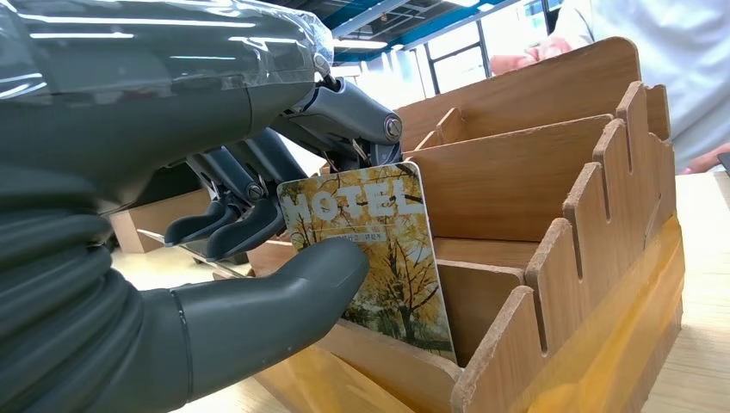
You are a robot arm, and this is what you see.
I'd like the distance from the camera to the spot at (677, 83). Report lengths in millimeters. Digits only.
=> 592
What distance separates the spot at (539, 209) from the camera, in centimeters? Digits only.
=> 20.4
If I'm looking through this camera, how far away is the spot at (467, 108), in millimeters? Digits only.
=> 257
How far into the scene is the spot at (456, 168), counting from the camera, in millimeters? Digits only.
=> 223
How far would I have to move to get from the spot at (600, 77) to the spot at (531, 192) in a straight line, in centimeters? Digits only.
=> 7.5
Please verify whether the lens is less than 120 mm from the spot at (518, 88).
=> No
